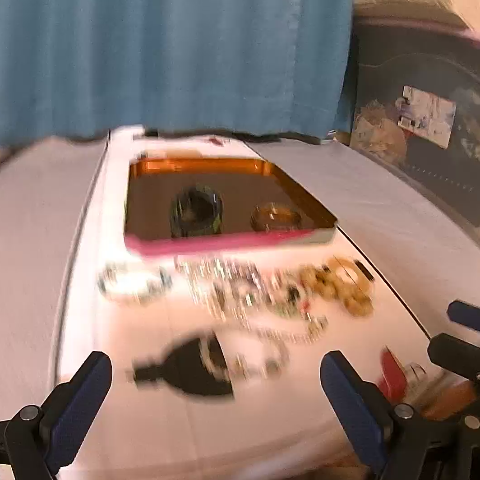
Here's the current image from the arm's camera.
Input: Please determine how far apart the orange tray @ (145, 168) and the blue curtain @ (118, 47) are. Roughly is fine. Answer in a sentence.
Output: The distance from the orange tray to the blue curtain is 35 cm.
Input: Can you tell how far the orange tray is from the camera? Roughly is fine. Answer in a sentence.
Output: The orange tray has a depth from the camera of 43 cm.
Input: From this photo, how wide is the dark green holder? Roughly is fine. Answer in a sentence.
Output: The true width of the dark green holder is 6 cm.
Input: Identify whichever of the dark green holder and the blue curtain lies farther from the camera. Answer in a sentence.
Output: Measured from the camera, the farther of the dark green holder and the blue curtain is the blue curtain.
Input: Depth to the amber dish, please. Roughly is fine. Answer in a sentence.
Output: From the viewpoint of this photo, the amber dish is 33 cm away.
